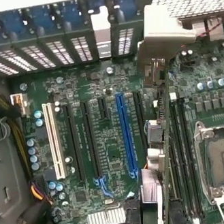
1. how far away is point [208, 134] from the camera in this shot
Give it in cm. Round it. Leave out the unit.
31
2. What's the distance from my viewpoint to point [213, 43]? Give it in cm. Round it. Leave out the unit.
32
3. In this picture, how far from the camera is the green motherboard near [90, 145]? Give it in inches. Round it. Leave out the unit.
12
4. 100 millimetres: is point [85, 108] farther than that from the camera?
yes
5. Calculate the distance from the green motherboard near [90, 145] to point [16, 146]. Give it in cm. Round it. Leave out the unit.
8
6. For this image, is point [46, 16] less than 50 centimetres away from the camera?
yes
